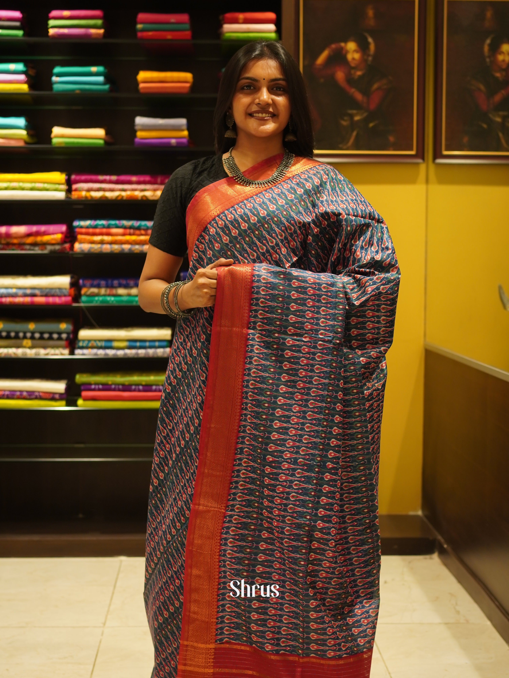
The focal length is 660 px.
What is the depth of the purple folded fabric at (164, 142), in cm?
268.0
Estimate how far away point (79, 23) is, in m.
2.63
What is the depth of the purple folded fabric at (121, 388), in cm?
278.1
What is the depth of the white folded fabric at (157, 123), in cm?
267.4
